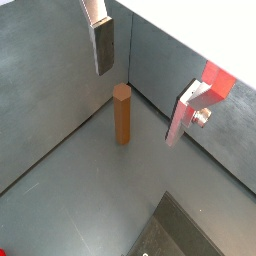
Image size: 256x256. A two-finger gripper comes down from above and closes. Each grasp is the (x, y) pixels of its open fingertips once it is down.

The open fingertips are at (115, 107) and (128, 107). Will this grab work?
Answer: No

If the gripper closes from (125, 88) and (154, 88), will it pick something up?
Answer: No

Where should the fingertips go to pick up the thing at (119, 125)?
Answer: [[108, 108], [136, 107]]

